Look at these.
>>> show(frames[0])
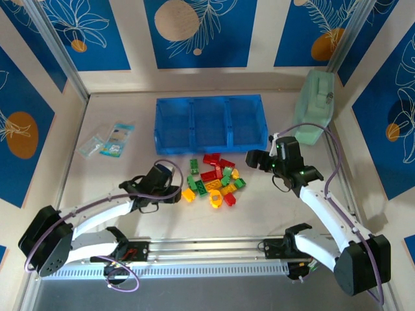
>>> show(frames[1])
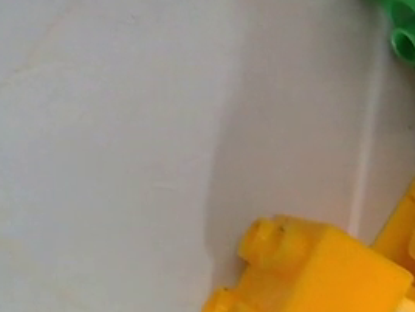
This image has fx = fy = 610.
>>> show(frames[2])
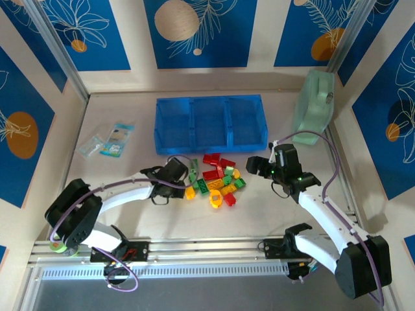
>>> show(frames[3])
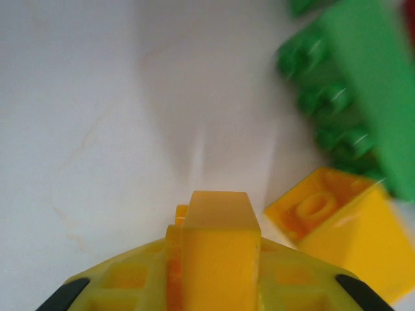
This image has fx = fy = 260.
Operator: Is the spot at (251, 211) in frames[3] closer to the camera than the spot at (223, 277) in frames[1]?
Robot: yes
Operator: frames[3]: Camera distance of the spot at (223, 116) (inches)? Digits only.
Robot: 3.9
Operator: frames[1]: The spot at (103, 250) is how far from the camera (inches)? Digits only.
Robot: 4.9
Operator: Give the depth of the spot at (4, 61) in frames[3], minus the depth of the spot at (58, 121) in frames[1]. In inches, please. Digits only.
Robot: -1.4
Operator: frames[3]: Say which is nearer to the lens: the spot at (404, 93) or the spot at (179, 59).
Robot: spot at (404, 93)
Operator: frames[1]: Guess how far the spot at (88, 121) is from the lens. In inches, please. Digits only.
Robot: 4.9
